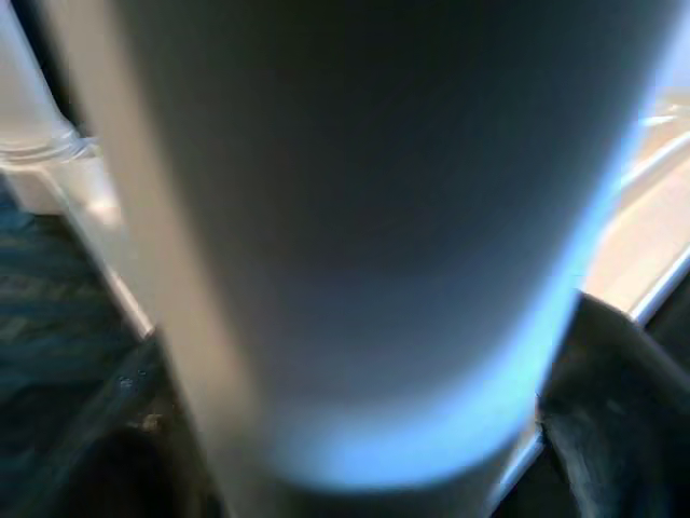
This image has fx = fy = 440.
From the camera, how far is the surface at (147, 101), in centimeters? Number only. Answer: 5.3
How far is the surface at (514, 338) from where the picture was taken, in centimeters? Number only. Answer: 6.5
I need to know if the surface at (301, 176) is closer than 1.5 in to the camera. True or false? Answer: false
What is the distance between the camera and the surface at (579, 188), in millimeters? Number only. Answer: 60
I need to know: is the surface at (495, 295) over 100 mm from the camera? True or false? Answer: false
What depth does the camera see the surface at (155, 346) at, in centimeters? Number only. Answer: 6.8
